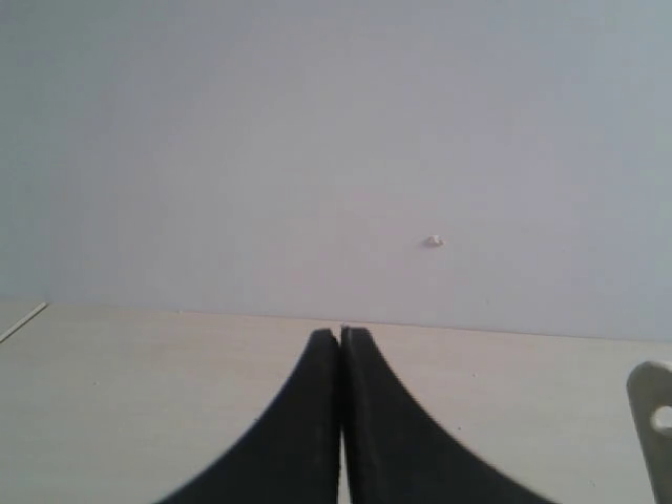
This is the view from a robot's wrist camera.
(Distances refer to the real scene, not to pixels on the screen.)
The Euclidean distance from the point at (397, 317) to the point at (461, 415) measures 18.9 cm.
The distance between the lens and the point at (102, 318) is 66.8 cm.
The point at (599, 169) lies at roughly 61.0 cm from the camera.
Along the camera's viewing axis, the point at (449, 57) is 56.3 cm out.
The point at (181, 22) has a depth from the camera of 55.0 cm.
